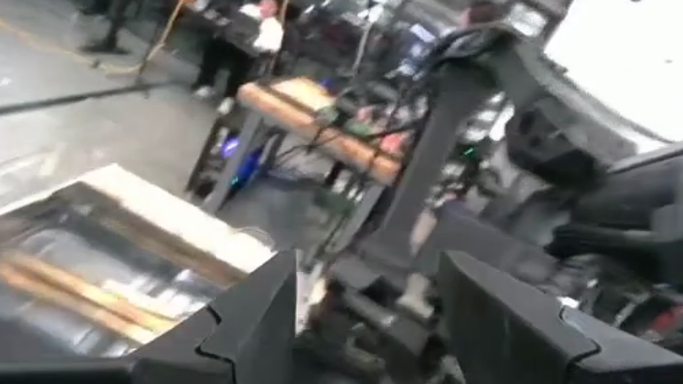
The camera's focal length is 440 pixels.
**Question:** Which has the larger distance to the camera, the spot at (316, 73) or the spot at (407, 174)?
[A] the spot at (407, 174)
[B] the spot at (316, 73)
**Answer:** B

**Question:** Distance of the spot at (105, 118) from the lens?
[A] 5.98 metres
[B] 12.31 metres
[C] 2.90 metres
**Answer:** C

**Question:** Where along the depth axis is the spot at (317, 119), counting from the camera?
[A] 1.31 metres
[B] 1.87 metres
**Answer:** B

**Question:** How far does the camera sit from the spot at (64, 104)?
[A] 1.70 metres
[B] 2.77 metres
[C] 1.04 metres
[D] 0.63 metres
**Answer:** B

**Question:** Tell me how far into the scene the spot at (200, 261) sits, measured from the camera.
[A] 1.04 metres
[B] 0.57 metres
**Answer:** B

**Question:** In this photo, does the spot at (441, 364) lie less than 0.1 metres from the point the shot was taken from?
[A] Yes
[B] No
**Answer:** B

